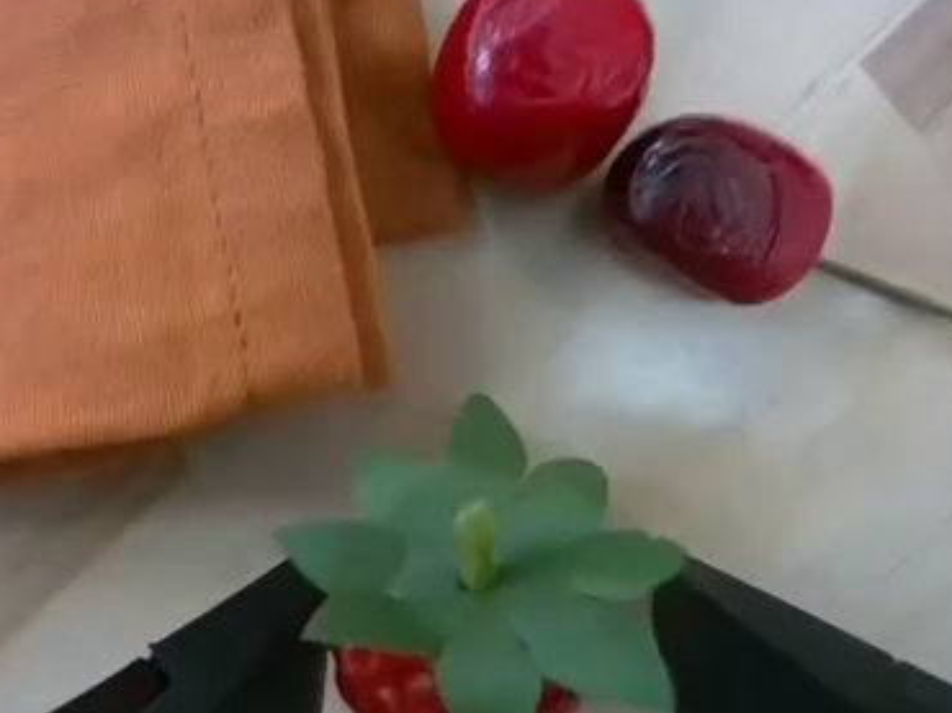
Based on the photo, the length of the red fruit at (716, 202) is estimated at 2.5 cm.
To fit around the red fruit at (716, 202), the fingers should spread 1.7 cm.
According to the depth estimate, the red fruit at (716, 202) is 9.0 cm from the camera.
